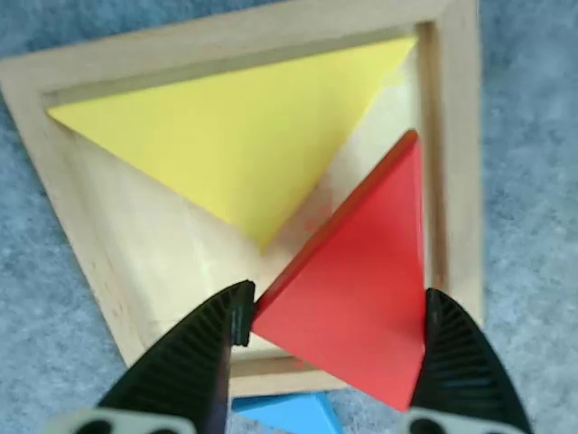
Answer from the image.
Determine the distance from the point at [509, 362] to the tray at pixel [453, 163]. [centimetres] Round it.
Best guess: 8 cm.
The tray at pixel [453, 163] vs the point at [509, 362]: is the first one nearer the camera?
yes
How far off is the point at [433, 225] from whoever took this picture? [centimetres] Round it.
12 cm or so.
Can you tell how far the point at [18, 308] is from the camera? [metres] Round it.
Somewhere near 0.14 m.
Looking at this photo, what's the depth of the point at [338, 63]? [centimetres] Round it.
Approximately 10 cm.
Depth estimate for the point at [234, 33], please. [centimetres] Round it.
Depth: 10 cm.
